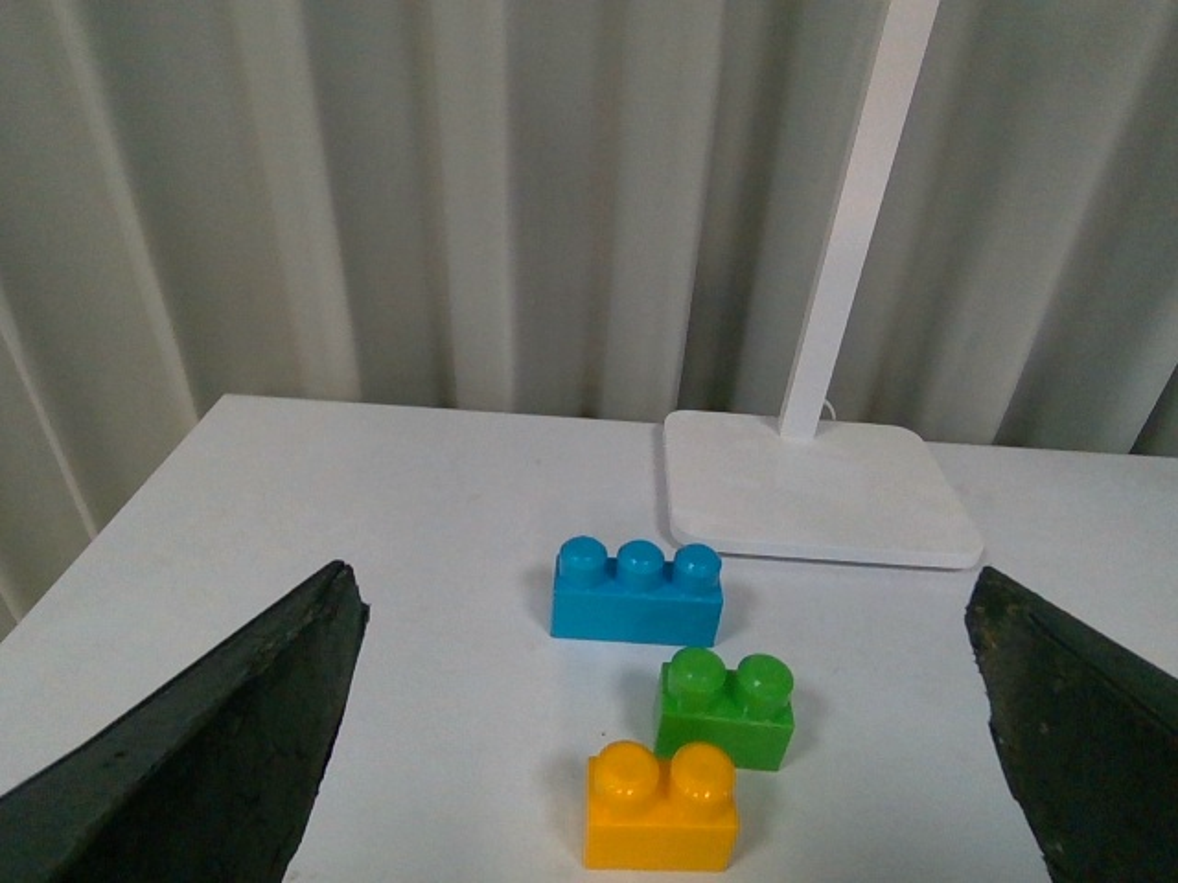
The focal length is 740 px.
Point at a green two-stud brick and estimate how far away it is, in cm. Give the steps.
Location: (729, 703)
Opposite edges: (659, 703), (793, 715)
Size in pixels = √((793 − 659)² + (715 − 703)²) = 135 px
Actual size ≈ 6.3 cm
Depth = focal length × actual size / size in pixels = 740 × 6.3 / 135 = 34.5 cm
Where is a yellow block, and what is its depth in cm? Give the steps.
Location: (663, 806)
Opposite edges: (586, 806), (735, 806)
Size in pixels = 735 − 586 = 149 px
Actual size ≈ 6.1 cm
Depth = focal length × actual size / size in pixels = 740 × 6.1 / 149 = 30.3 cm
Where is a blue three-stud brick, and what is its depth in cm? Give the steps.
Location: (637, 589)
Opposite edges: (554, 586), (721, 597)
Size in pixels = √((721 − 554)² + (597 − 586)²) = 167 px
Actual size ≈ 9.3 cm
Depth = focal length × actual size / size in pixels = 740 × 9.3 / 167 = 41.2 cm
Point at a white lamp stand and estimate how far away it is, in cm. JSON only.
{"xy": [821, 490], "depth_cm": 55.7}
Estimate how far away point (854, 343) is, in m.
0.667
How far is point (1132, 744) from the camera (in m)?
0.072
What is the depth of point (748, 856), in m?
0.328
